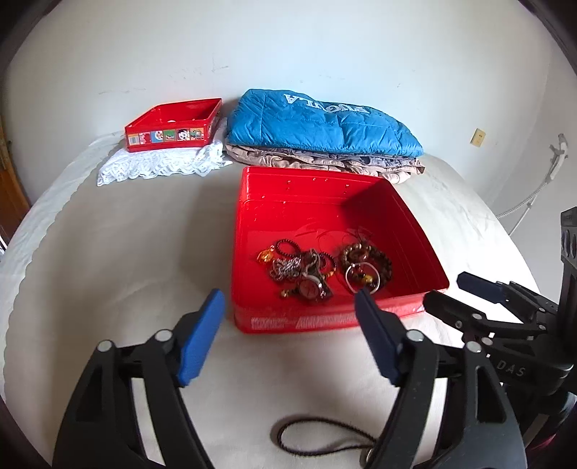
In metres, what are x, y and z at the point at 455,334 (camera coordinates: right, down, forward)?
(0.242, 0.142, 0.234)

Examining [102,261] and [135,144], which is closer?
[102,261]

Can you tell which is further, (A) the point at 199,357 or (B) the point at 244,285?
(B) the point at 244,285

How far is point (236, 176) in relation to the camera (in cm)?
41.8

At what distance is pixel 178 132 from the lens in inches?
16.47

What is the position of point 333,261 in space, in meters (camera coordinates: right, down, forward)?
(0.061, 0.033, 0.303)

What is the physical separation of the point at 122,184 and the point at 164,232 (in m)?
0.211

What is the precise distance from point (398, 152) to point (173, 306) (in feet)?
1.753

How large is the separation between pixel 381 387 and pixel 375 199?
0.306 metres

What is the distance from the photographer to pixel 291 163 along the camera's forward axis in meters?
0.450

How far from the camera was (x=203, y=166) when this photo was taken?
411mm

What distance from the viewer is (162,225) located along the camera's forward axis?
304mm

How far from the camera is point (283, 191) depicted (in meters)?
0.363

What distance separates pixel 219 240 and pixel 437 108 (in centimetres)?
91.1

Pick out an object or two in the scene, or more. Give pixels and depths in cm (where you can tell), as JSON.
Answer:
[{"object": "white bed", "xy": [119, 235], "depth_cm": 27.7}, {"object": "red box", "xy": [252, 252], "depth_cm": 29.4}, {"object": "lace cloth", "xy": [158, 166]}, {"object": "black cord", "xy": [324, 438]}]

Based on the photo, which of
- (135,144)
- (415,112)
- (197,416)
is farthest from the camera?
(415,112)

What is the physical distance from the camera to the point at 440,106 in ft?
2.004

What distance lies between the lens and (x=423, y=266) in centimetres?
26.6
